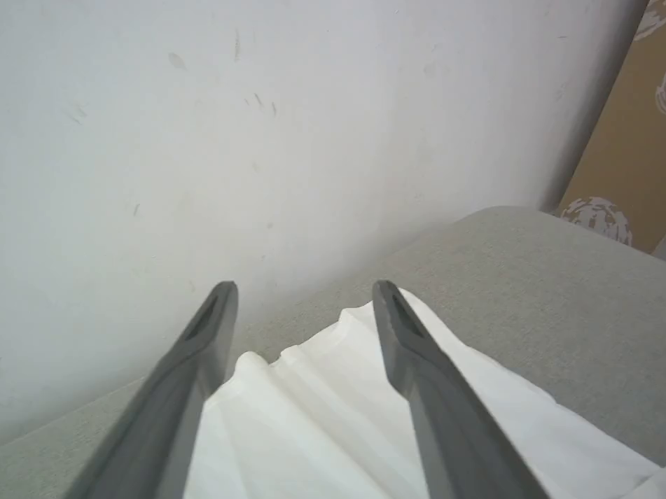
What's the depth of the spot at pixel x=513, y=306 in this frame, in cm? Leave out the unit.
39.2
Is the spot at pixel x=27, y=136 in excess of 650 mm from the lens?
nope
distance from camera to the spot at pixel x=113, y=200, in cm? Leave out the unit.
34.0
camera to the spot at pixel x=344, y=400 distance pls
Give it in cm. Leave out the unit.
29.0
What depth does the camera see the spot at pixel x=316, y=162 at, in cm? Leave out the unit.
47.3
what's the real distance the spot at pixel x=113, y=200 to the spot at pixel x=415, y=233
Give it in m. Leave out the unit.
0.527
